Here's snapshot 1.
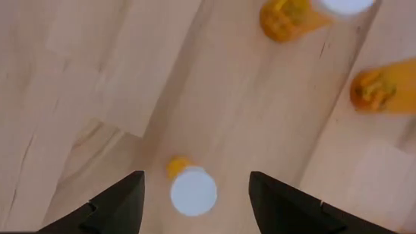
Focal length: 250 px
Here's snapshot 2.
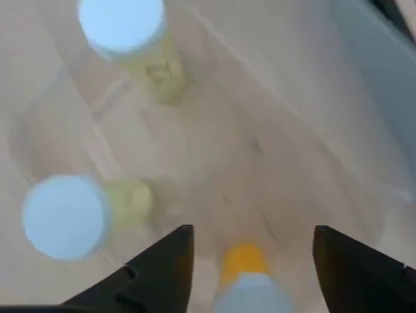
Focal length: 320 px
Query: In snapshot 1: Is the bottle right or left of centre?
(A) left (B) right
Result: (B)
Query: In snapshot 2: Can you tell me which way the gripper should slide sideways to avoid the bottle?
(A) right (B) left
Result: (A)
